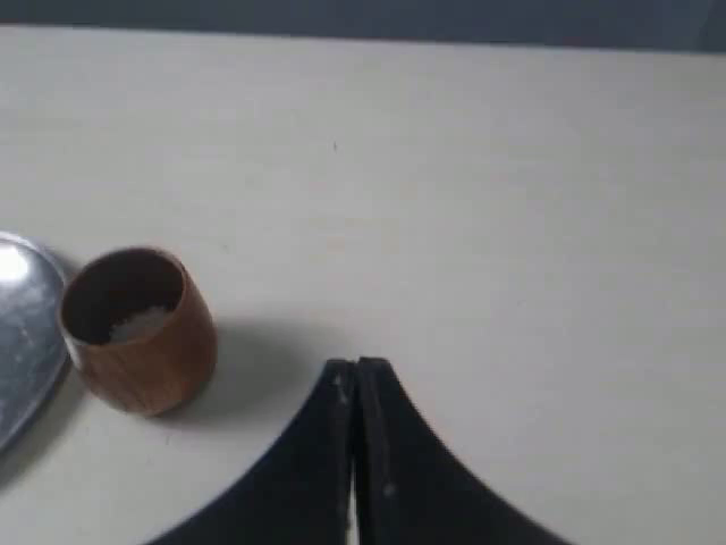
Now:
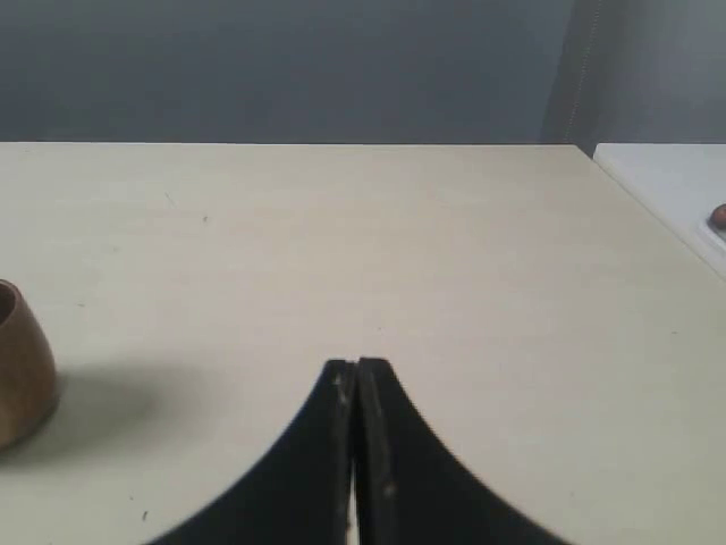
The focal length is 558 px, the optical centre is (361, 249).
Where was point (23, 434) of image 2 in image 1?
[189, 394]
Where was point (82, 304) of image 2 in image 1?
[225, 248]
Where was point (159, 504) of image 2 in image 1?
hidden
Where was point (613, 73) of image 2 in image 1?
out of view
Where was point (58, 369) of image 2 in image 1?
[211, 320]
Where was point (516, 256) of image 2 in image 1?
[679, 221]
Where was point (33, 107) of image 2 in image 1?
out of view
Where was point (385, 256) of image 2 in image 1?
[527, 211]
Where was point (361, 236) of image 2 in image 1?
[501, 183]
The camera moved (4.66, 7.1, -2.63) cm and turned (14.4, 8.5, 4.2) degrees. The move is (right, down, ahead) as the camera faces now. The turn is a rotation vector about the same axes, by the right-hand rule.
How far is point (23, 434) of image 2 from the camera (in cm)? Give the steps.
In image 1: (189, 394)
Lens distortion: small
Corrected for the turn = (189, 394) rotated by (-14.4, -8.5, -4.2) degrees = (86, 592)
Shift in y = 592 - 434 = 158 px
Pixels from centre = 592 - 249 = 343 px
Depth = (focal length * move down - pixels from centre * move ahead) / shift = (558 * 7.1 - 343 * (-2.63)) / 158 = (3961.8 - (-902.09)) / 158 = 4863.89 / 158 = 30.8 cm
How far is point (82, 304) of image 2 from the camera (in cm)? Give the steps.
In image 1: (225, 248)
Lens distortion: small
Corrected for the turn = (225, 248) rotated by (-14.4, -8.5, -4.2) degrees = (132, 409)
Shift in y = 409 - 304 = 105 px
Pixels from centre = 409 - 249 = 160 px
Depth = (focal length * move down - pixels from centre * move ahead) / shift = (558 * 7.1 - 160 * (-2.63)) / 105 = (3961.8 - (-420.8)) / 105 = 4382.6 / 105 = 41.7 cm
